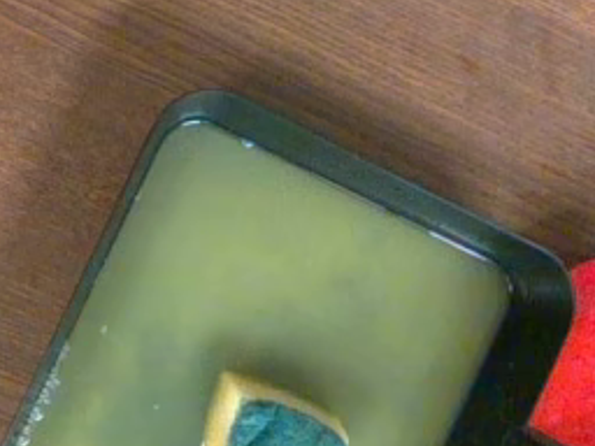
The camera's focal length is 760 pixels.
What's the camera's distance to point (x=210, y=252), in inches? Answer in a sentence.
From where the picture was taken, point (x=210, y=252) is about 12.9 in away.

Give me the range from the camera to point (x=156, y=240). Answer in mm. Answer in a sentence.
Along the camera's viewing axis, point (x=156, y=240) is 320 mm out.

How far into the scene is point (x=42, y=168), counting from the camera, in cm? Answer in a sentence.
The z-distance from the camera to point (x=42, y=168) is 31.0 cm.

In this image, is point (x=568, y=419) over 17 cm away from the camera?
Yep.

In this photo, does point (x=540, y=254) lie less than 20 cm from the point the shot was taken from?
Nope.

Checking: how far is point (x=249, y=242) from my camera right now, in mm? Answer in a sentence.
In camera coordinates, point (x=249, y=242) has a depth of 331 mm.

